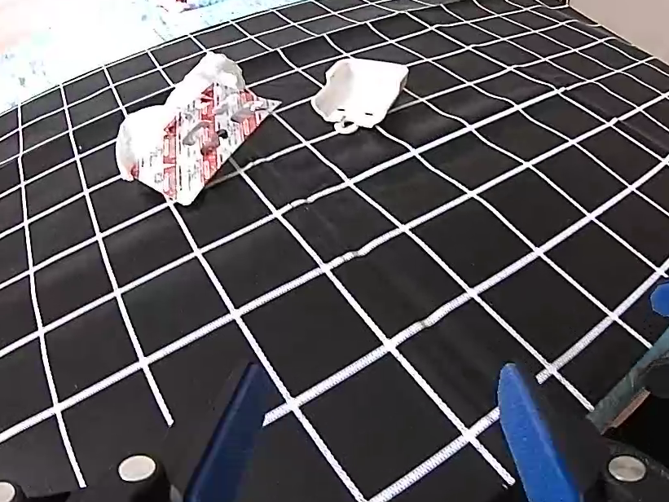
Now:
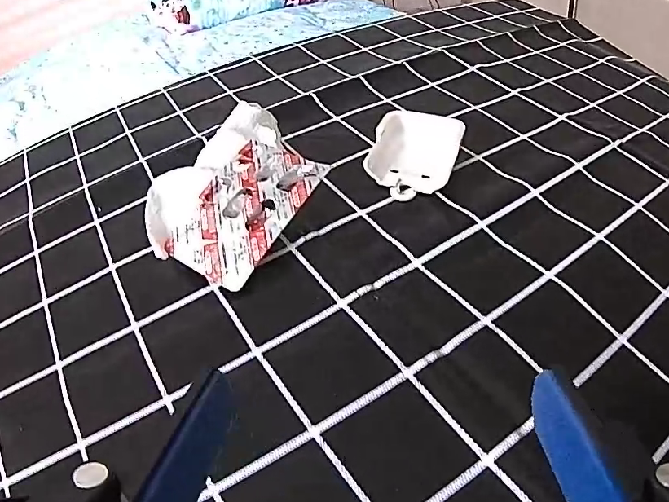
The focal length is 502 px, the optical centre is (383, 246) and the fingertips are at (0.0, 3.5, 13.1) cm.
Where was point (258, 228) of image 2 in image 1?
[211, 153]
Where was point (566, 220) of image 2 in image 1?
[498, 151]
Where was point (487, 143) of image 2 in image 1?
[433, 88]
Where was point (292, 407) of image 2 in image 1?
[220, 296]
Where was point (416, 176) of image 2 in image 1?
[360, 113]
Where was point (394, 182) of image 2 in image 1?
[339, 118]
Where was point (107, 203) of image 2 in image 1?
[88, 142]
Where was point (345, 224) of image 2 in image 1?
[290, 152]
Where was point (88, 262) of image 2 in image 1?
[66, 190]
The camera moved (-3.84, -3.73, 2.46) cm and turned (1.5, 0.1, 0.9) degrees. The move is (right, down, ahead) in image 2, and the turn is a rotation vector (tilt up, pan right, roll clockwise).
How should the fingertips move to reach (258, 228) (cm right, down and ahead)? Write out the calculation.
Same point in image 1: (211, 153)
Lens distortion: too large to triangulate
Depth by eye ≈ 26.4 cm
Right of the camera = (x - centre x) * depth / focal length = (258 - 383) * 26.4 / 502 = -6.6 cm
Down from the camera = (y - centre y) * depth / focal length = (228 - 246) * 26.4 / 502 = -0.9 cm
Offset = (right, down, depth) - fingertips = (-6.6, -0.9, 26.4) - (0.0, 3.5, 13.1) = (-6.6, -4.4, 13.3) cm
Is that point where the fingertips would close? no
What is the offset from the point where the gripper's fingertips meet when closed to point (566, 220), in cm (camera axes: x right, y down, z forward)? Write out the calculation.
Same point in image 1: (498, 151)
Lens distortion: too large to triangulate
Depth by eye ≈ 28.5 cm
Right of the camera ≈ 10.9 cm
Down from the camera ≈ -1.6 cm
Offset = (right, down, depth) - fingertips = (10.9, -1.6, 28.5) - (0.0, 3.5, 13.1) = (10.9, -5.1, 15.4) cm
Is that point where the fingertips would close? no
